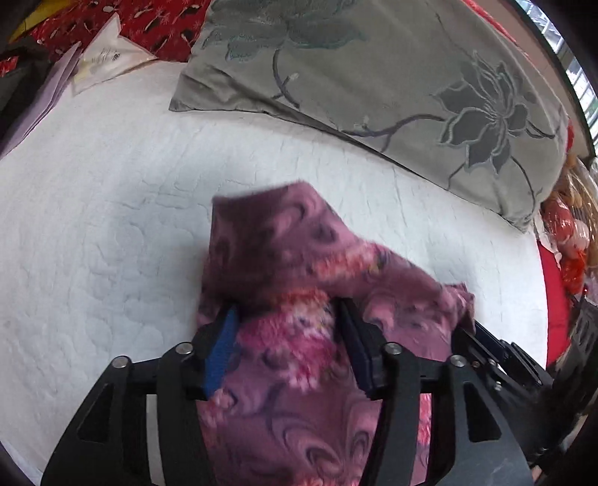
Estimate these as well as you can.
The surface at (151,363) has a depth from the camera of 0.069 m.
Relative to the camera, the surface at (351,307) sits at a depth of 0.104 m.
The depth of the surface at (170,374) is 0.061 m.
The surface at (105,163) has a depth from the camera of 0.142 m.
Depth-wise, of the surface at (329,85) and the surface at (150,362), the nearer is the surface at (150,362).
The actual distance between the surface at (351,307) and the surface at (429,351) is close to 0.070 m.
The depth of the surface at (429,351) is 0.113 m.
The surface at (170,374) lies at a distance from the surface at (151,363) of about 0.017 m.
